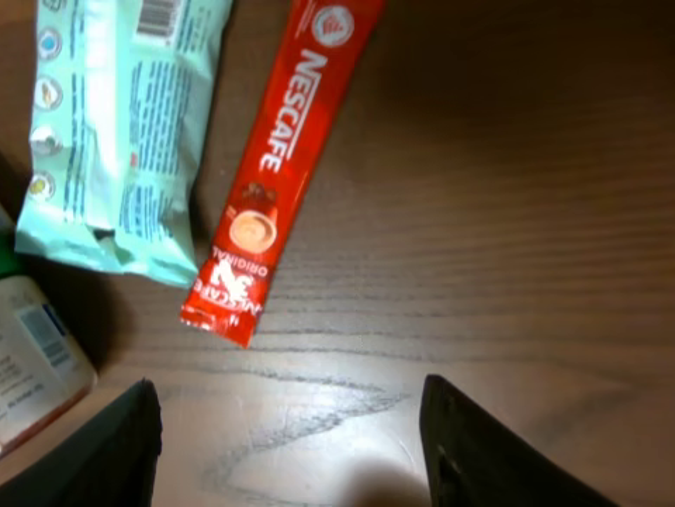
If you were aiming the camera, would you swing it left or right to put the mint-green pouch dead centre?
[A] right [B] left
=> B
Which way does the mint-green pouch travel if it's shoved inward, toward the photo's middle, right or left?
[A] left [B] right
=> B
